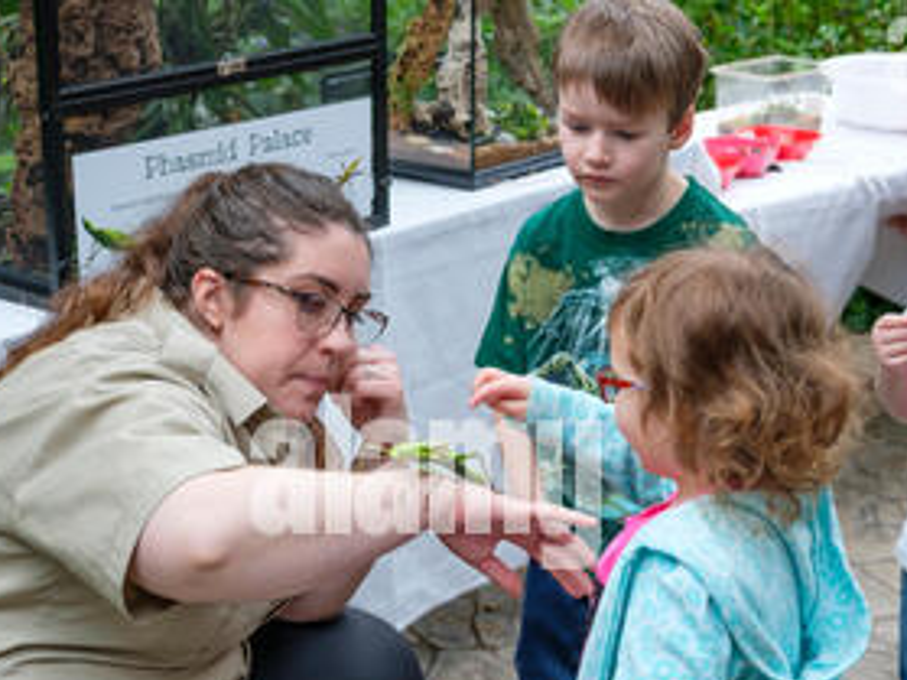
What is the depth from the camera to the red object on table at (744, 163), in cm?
388.7
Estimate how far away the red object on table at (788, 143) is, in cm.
411.3
